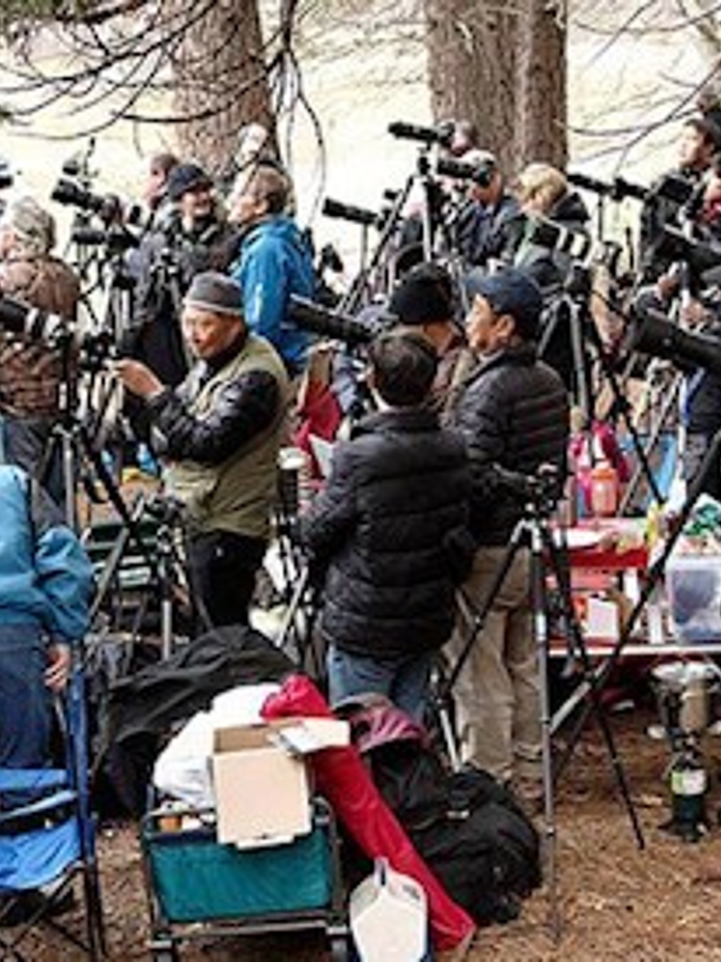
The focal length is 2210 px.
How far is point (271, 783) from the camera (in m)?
4.543
